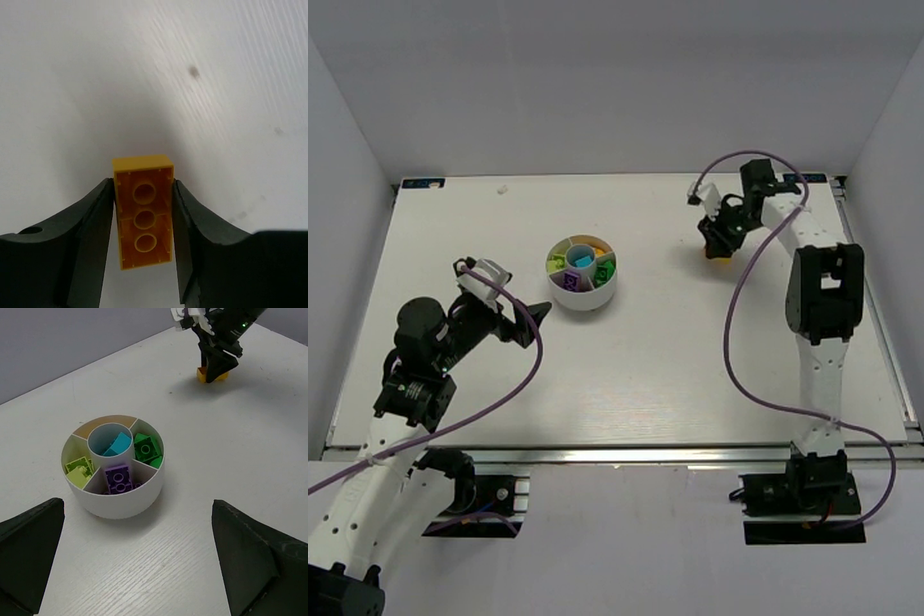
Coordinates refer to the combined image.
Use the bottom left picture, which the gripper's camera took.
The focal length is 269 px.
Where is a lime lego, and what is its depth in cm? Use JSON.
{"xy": [78, 467], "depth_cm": 38.6}
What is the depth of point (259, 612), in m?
0.09
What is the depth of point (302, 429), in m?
0.52
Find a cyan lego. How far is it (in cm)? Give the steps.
Location: (113, 445)
Opposite edges: (110, 456), (128, 436)
Apparent size = √((128 - 110)² + (456 - 436)²) = 27 px
Actual size ≈ 3.6 cm
Depth = focal length · actual size / apparent size = 269 · 3.6 / 27 = 35.9 cm
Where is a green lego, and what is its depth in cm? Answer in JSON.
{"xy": [146, 449], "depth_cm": 40.5}
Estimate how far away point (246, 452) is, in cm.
49.0
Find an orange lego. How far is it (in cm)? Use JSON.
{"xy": [202, 376], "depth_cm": 59.8}
